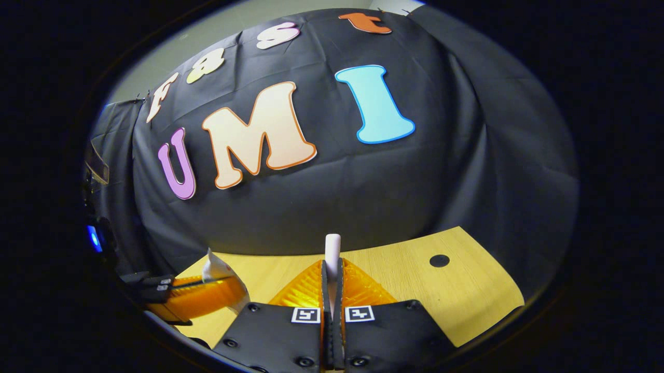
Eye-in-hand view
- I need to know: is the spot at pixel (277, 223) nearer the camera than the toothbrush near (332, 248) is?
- no
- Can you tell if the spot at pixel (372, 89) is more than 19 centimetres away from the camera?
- yes
